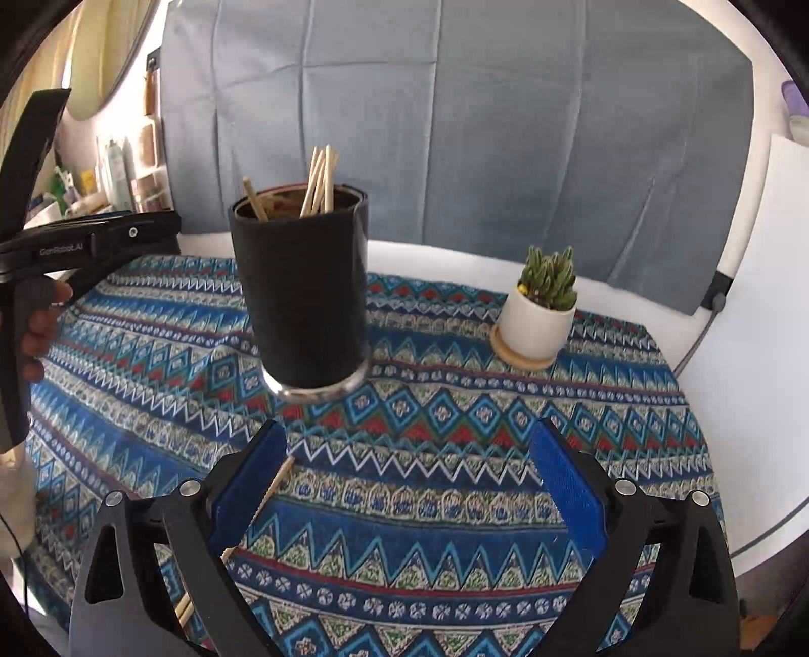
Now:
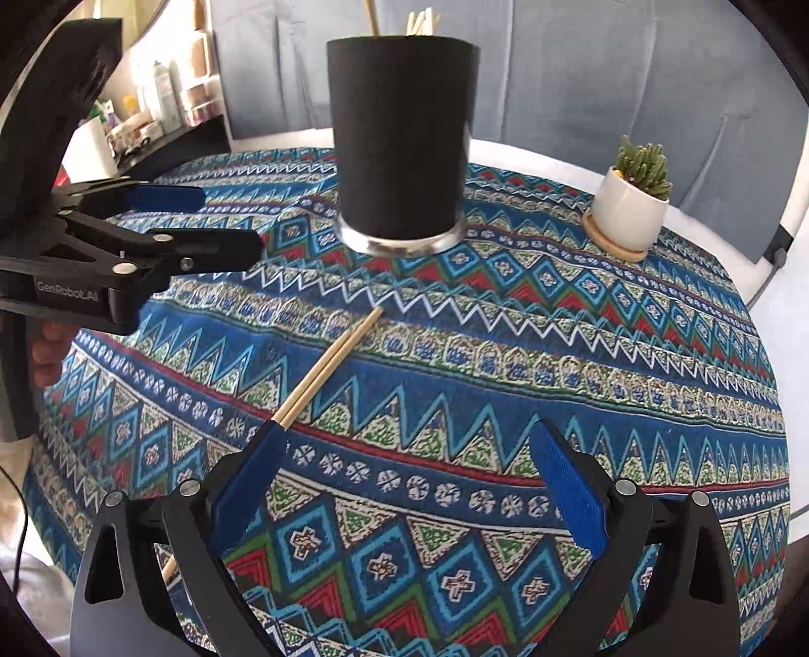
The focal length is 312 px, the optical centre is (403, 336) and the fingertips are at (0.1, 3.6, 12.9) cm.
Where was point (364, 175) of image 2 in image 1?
[274, 335]
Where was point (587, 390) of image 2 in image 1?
[467, 518]
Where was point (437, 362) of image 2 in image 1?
[337, 503]
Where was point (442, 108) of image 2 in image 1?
[333, 272]
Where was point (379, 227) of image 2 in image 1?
[291, 378]
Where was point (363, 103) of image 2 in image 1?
[266, 277]
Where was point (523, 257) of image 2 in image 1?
[421, 393]
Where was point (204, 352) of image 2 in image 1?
[164, 485]
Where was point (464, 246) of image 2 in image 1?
[367, 387]
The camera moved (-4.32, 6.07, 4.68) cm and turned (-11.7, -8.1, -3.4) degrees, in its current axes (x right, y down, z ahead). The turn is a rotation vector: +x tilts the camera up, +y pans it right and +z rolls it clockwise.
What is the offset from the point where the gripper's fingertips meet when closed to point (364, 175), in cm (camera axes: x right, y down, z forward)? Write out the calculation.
In image 1: (274, 335)
Lens distortion: too large to triangulate
Depth ≈ 19.6 cm
Right of the camera ≈ -2.7 cm
Down from the camera ≈ -11.2 cm
From the fingertips = (right, down, depth) − fingertips = (-2.7, -11.2, 19.6) − (0.1, 3.6, 12.9) = (-2.8, -14.8, 6.7) cm
Between the fingers? no
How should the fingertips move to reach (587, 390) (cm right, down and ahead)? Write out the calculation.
In image 1: (467, 518)
Lens distortion: too large to triangulate
Depth ≈ 16.3 cm
Right of the camera ≈ 11.1 cm
Down from the camera ≈ 3.3 cm
From the fingertips = (right, down, depth) − fingertips = (11.1, 3.3, 16.3) − (0.1, 3.6, 12.9) = (11.0, -0.3, 3.4) cm
Between the fingers? no
